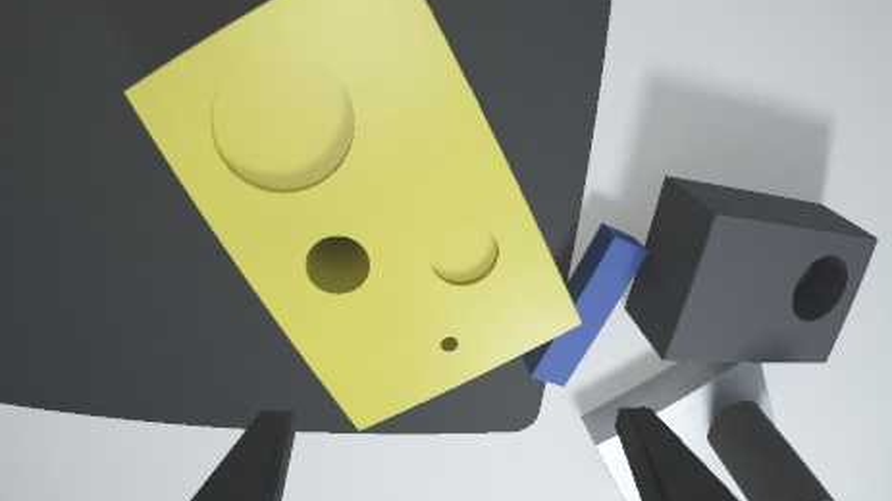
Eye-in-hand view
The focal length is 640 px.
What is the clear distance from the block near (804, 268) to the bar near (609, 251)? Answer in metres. 0.006 meters
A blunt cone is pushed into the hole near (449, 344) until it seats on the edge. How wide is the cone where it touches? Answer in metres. 0.006 meters
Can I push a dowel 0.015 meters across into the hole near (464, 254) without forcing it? Yes
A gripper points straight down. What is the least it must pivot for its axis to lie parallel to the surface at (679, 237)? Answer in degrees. 0°
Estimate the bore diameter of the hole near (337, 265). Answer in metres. 0.019 meters
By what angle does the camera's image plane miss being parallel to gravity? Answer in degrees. 64°
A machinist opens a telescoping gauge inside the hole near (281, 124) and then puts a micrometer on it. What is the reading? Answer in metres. 0.040 meters
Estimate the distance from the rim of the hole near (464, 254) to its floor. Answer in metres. 0.003 meters
